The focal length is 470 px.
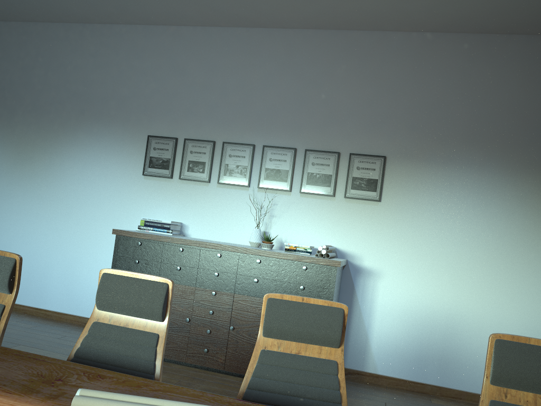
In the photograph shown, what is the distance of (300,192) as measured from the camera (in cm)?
512

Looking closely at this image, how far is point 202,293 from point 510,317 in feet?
9.96

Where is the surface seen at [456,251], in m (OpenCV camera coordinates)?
(1.89, 0.27, 4.75)

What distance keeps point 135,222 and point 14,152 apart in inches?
77.9

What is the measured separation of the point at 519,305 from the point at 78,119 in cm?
542

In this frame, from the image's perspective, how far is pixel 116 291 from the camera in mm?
2245

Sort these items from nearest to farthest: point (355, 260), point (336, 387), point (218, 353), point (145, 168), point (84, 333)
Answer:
point (336, 387) → point (84, 333) → point (218, 353) → point (355, 260) → point (145, 168)

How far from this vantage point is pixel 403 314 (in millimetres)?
4836

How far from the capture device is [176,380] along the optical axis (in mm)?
4143

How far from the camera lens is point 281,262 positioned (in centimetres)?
441

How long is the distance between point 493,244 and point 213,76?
3565 millimetres

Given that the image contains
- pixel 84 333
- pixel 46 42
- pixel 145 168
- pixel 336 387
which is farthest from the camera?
pixel 46 42

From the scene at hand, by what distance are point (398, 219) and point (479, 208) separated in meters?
0.80

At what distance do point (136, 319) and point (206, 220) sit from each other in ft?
10.5

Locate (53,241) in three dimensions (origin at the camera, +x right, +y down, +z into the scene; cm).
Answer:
(-271, 21, 584)

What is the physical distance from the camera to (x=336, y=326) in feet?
6.96

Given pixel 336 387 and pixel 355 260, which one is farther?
pixel 355 260

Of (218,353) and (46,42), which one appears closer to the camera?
(218,353)

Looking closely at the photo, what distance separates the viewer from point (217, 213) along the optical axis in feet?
17.6

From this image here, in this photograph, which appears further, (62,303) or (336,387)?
(62,303)

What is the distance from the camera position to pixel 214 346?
4.52m

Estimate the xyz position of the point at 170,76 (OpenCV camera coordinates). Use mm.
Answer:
(-1194, -1768, 5583)

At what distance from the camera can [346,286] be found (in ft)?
16.3
